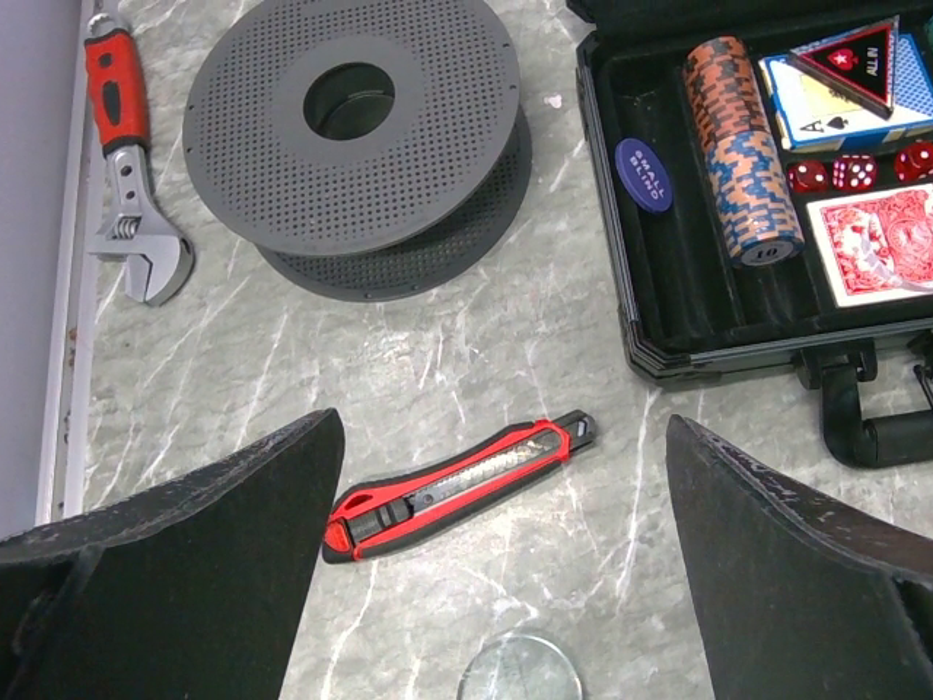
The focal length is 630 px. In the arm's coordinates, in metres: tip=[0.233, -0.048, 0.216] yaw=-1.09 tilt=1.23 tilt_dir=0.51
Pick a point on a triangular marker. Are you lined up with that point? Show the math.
Triangular marker: pixel (849, 59)
Where the gripper would land if it went straight down: (548, 512)
Error right in the image ~ 0.182 m
Error up in the image ~ 0.258 m
Image right, in the arm's axes = (cos(yaw), sin(yaw)) = (cos(-1.09), sin(-1.09)) = (0.462, -0.887)
Image up, in the arm's axes = (-sin(yaw), cos(yaw)) = (0.887, 0.462)
Move = error right * image right + error up * image up = 0.182 * (0.462, -0.887) + 0.258 * (0.887, 0.462) = (0.313, -0.042) m
Goal = tip + move = (0.233, -0.048) + (0.313, -0.042) = (0.546, -0.090) m
Distance to move = sqrt(0.313**2 + (-0.042)**2) = 0.316 m
Lined up (within 0.02 m)? 0.316 >= 0.02, so no
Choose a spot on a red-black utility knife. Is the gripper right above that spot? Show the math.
Red-black utility knife: pixel (403, 509)
Where the gripper would land if it went straight down: (548, 512)
Error right in the image ~ -0.076 m
Error up in the image ~ -0.001 m
Image right, in the arm's axes = (cos(yaw), sin(yaw)) = (cos(-1.09), sin(-1.09)) = (0.462, -0.887)
Image up, in the arm's axes = (-sin(yaw), cos(yaw)) = (0.887, 0.462)
Move = error right * image right + error up * image up = -0.076 * (0.462, -0.887) + (-0.001) * (0.887, 0.462) = (-0.036, 0.067) m
Goal = tip + move = (0.233, -0.048) + (-0.036, 0.067) = (0.197, 0.019) m
Distance to move = sqrt((-0.036)**2 + 0.067**2) = 0.076 m
Lined up (within 0.02 m)? 0.076 >= 0.02, so no
